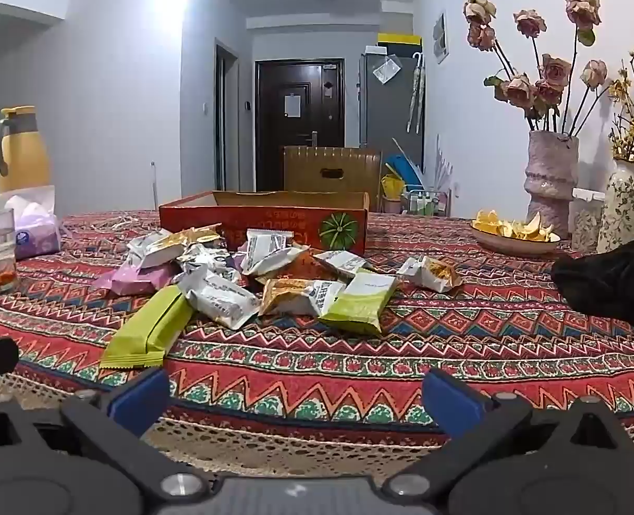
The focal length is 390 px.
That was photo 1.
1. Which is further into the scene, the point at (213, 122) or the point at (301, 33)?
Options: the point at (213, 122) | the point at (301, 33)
the point at (301, 33)
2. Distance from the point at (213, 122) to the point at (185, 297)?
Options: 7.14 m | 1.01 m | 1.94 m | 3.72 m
3.72 m
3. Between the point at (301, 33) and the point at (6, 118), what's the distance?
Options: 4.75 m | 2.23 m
4.75 m
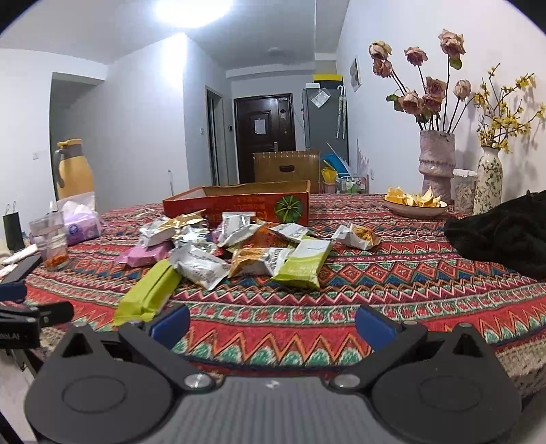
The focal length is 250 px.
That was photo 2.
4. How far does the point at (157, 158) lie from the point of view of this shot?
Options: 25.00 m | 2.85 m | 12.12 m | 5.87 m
2.85 m
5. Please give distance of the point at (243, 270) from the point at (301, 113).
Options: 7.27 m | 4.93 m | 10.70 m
4.93 m
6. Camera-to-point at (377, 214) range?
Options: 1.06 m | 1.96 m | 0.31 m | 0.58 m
0.58 m
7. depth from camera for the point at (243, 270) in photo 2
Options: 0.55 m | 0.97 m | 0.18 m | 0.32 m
0.32 m
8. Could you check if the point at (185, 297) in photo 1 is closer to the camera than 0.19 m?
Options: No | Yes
No
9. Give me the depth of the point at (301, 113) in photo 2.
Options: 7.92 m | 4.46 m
4.46 m
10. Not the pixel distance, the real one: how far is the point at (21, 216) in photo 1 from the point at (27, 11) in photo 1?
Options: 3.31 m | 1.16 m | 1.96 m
3.31 m
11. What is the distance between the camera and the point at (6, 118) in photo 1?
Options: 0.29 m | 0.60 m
0.60 m
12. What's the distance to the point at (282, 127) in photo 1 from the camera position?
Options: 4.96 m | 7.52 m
4.96 m
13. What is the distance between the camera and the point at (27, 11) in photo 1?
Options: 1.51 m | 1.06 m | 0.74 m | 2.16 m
2.16 m
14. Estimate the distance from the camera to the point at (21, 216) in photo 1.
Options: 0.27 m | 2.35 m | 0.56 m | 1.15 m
0.56 m
